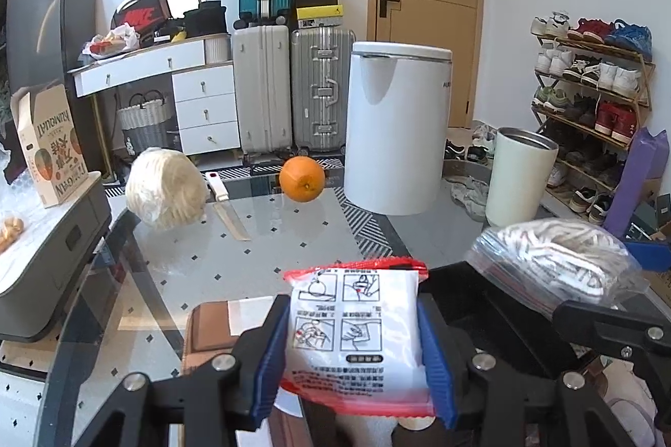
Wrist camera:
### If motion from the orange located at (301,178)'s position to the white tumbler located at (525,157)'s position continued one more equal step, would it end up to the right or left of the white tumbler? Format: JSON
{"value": "right"}

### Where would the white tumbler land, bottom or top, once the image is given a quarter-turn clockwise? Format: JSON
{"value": "bottom"}

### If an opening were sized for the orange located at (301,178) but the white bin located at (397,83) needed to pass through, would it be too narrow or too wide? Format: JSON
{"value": "too narrow"}

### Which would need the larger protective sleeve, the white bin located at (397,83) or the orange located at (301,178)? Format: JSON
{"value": "the white bin"}

